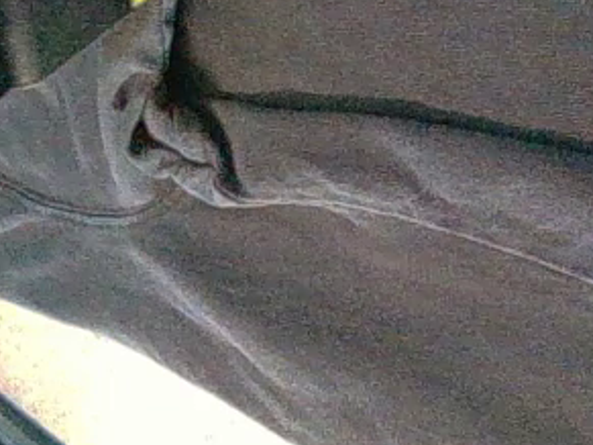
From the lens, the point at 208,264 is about 30.0 centimeters away.
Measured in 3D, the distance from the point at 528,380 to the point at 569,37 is 8.8 centimeters.
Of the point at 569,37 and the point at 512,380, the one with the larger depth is the point at 512,380.
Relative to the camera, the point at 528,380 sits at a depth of 20.2 centimeters.
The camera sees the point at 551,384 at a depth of 19.7 centimeters.
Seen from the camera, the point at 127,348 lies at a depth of 37.2 centimeters.
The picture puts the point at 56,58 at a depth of 20.2 centimeters.
